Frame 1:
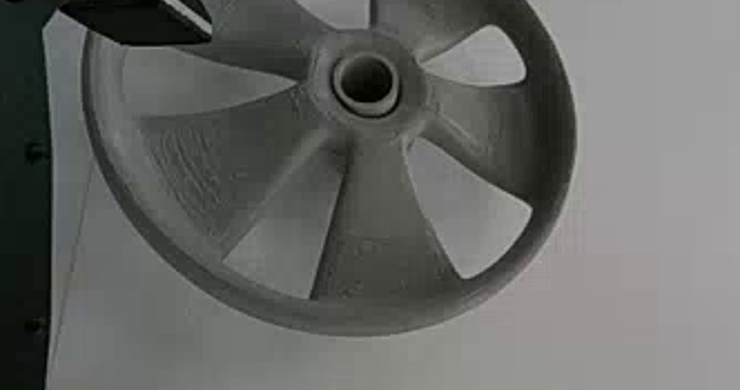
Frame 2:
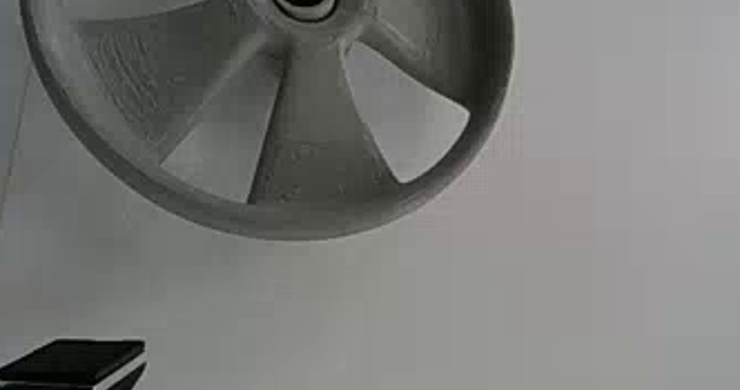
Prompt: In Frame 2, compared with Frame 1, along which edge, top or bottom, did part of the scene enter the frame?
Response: bottom

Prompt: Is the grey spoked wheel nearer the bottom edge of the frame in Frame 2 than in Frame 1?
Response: no

